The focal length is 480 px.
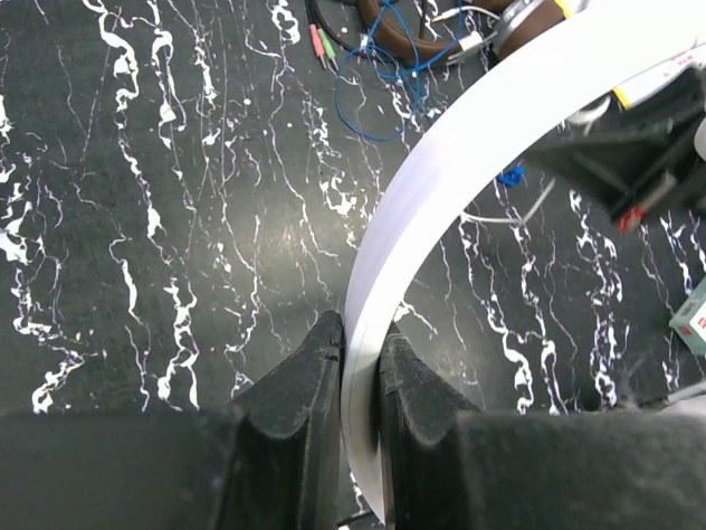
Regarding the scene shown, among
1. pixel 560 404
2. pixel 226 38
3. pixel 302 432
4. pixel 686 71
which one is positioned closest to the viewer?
pixel 302 432

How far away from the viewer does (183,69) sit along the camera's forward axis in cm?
49.4

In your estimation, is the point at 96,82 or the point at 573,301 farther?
the point at 573,301

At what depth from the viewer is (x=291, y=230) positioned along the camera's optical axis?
50.6 centimetres

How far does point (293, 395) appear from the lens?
0.279 feet

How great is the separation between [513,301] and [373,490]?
46.6 centimetres

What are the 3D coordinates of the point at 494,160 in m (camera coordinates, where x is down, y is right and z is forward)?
(-0.020, 0.027, 0.090)

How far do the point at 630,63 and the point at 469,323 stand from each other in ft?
1.564

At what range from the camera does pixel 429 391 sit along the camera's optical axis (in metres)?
0.086

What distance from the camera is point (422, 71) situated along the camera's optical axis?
1.795 feet

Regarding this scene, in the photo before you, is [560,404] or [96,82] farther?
[560,404]

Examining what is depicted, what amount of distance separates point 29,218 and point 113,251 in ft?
0.259

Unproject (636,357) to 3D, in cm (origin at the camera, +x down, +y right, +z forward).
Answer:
(11.4, 35.0, 58.2)

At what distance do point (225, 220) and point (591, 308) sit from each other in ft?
1.429

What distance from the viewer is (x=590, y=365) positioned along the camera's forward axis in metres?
0.568

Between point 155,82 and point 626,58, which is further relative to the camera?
point 155,82

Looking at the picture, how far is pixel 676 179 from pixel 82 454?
368 mm

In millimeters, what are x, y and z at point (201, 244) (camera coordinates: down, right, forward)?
(-21, -151, 487)

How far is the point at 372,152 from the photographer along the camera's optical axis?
52.9cm

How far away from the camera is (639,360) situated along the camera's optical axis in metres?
0.582

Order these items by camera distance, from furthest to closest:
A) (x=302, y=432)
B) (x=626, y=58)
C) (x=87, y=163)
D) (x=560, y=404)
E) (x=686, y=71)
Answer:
(x=560, y=404) > (x=87, y=163) > (x=686, y=71) > (x=626, y=58) > (x=302, y=432)

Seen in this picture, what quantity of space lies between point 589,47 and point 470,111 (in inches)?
0.92

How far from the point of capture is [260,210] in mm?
501
